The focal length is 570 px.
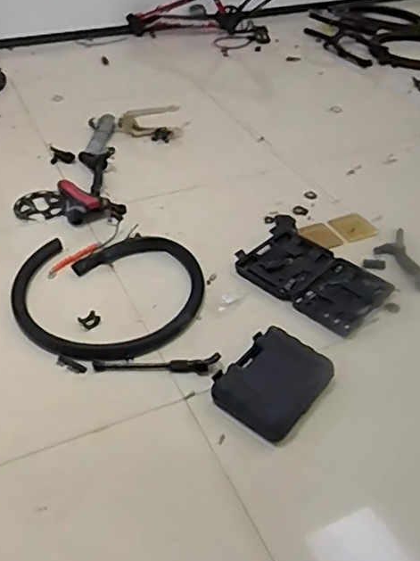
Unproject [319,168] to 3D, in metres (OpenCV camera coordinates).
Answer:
(0.388, -0.399, 2.015)

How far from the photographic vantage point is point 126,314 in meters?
1.44

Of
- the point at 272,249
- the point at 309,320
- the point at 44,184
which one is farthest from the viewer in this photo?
the point at 44,184

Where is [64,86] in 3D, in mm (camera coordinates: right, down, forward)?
(-650, -866, 2493)

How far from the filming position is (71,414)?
1229 mm

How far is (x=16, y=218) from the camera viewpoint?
175.4 centimetres

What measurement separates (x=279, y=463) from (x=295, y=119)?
157.1 centimetres

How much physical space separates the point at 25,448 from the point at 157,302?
48.5 cm

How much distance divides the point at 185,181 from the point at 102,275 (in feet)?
1.73

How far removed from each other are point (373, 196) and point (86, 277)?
39.39 inches

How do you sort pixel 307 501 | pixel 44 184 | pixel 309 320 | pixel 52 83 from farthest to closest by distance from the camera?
pixel 52 83
pixel 44 184
pixel 309 320
pixel 307 501

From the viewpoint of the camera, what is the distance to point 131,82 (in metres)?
2.62

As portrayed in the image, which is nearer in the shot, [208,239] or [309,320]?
[309,320]

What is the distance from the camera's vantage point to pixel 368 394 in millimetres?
1276

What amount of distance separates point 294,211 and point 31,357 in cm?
93.3

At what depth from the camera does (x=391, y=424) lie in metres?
1.20

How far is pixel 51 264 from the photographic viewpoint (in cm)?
157.2

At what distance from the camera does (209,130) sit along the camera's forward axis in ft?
7.24

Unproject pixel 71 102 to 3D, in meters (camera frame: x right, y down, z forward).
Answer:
(-0.588, -0.758, 2.372)

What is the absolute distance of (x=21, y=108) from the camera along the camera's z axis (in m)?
2.35

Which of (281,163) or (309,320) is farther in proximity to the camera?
(281,163)

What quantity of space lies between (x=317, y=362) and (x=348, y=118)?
1394 millimetres

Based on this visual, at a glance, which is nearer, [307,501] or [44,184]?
[307,501]
